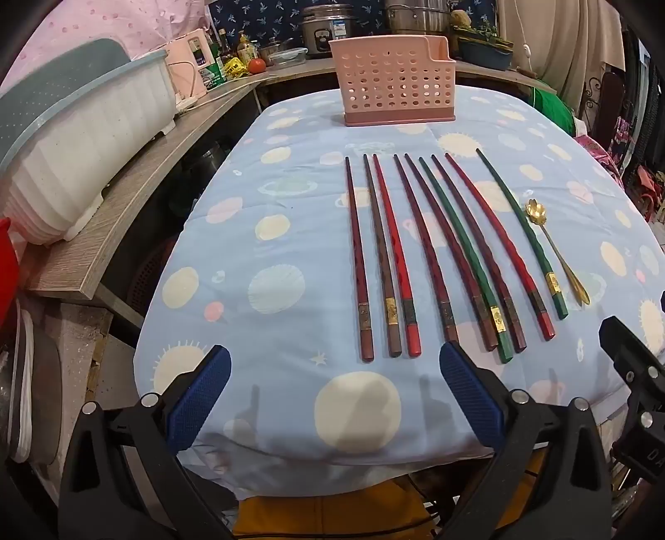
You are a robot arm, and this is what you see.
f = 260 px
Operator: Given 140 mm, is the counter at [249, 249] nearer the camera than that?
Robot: no
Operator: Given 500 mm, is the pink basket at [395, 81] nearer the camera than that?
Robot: yes
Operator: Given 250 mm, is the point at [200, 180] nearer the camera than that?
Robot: no
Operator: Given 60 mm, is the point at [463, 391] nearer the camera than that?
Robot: no
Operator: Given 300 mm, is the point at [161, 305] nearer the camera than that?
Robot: yes
